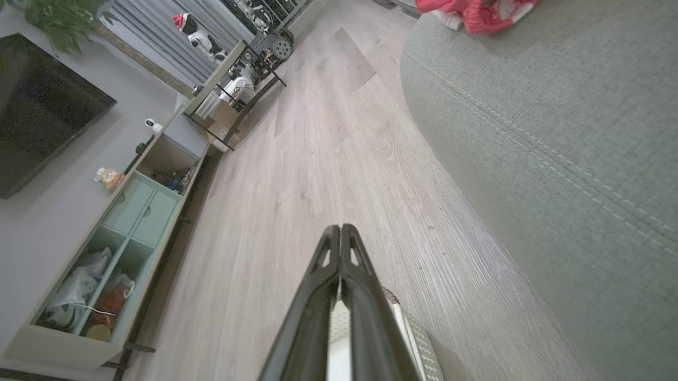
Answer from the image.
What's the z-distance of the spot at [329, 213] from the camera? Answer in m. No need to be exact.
Approximately 0.91 m

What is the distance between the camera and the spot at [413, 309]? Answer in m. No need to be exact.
Approximately 0.54 m

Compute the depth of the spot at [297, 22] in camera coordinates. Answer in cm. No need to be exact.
Approximately 343 cm

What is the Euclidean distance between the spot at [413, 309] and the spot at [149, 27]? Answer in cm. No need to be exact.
Approximately 403 cm

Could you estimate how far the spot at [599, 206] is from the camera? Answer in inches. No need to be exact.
Approximately 6 in

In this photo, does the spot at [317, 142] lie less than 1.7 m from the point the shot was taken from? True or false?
True

